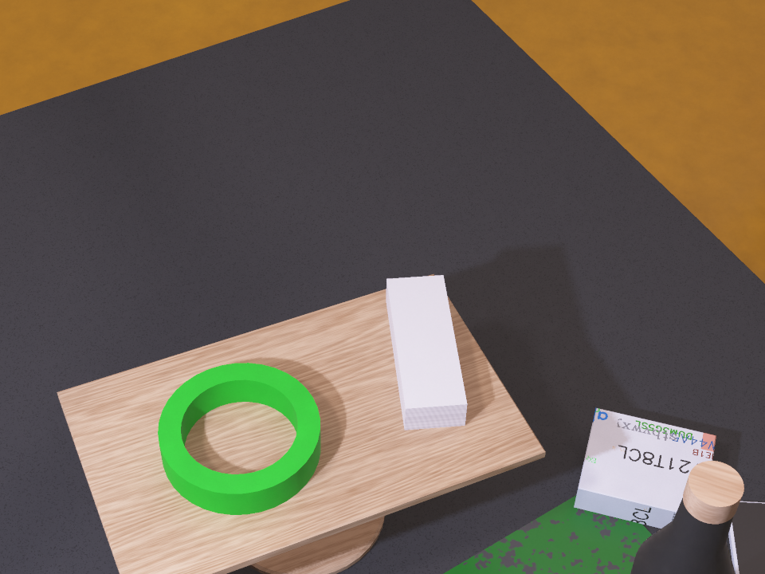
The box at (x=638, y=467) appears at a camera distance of 0.98 m.
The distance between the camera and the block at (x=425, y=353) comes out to 0.92 m.
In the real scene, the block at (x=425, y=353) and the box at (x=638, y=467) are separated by 0.19 m, point to point.
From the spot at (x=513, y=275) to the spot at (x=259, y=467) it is 0.35 m.
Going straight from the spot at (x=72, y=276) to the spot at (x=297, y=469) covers 0.38 m.
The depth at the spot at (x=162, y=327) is 1.10 m.
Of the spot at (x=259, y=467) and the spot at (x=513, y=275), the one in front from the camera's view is the spot at (x=259, y=467).
